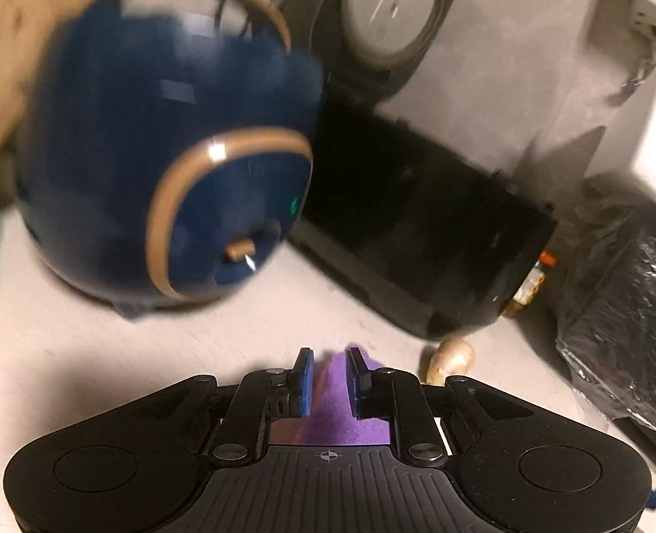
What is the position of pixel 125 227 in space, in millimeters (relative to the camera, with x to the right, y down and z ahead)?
(-89, -18, 126)

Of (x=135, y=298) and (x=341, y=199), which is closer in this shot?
(x=135, y=298)

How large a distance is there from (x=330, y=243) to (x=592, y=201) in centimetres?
45.2

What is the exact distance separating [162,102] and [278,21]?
0.501ft

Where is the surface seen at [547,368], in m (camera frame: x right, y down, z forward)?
(0.297, 0.136, 0.361)

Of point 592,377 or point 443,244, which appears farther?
point 592,377

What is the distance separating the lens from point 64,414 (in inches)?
4.62

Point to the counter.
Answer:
(105, 338)

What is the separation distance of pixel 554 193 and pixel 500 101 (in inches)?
7.11

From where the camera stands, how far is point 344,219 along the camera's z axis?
0.294m

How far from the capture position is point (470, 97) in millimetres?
476

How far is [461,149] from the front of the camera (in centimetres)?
50.8

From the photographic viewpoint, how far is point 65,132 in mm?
103

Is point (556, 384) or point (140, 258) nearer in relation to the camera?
point (140, 258)

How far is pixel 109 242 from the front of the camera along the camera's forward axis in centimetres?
12.8

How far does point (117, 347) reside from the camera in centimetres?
17.0

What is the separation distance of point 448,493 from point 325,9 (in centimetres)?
39.1

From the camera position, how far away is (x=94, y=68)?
94 millimetres
